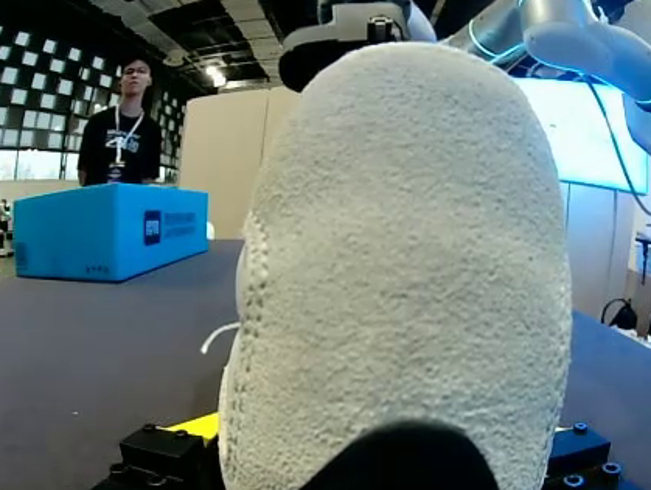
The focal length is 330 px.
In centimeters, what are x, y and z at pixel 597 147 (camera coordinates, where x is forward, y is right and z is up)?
(131.0, 147.1, 61.8)

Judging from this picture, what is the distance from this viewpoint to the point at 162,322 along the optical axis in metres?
0.268

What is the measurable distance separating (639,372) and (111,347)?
16.71 inches

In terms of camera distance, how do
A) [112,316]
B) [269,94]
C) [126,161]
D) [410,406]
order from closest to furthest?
[410,406], [112,316], [126,161], [269,94]

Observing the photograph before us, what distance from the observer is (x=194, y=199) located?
2.209 ft

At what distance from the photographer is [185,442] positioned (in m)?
0.068

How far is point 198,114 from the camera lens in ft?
8.338

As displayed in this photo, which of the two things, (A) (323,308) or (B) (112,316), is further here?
(B) (112,316)

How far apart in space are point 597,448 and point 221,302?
0.347 m

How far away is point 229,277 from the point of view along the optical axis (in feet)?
1.555

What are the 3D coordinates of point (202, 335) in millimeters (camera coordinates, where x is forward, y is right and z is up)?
(248, -102, -70)

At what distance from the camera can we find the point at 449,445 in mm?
36

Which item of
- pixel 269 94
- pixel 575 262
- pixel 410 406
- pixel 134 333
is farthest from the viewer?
pixel 269 94

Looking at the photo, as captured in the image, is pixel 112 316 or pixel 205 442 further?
pixel 112 316

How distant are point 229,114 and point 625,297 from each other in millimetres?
3680

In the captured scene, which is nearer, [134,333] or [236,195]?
[134,333]

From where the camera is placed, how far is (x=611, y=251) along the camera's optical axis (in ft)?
6.108

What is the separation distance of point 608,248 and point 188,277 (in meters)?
2.791

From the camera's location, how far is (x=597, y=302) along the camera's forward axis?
1924 millimetres

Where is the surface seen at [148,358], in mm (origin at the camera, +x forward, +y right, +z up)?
(197, -127, -74)

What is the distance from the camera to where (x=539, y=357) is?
3.9 centimetres

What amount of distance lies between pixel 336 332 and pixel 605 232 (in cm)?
282.4

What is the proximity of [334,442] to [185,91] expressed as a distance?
270.34 inches
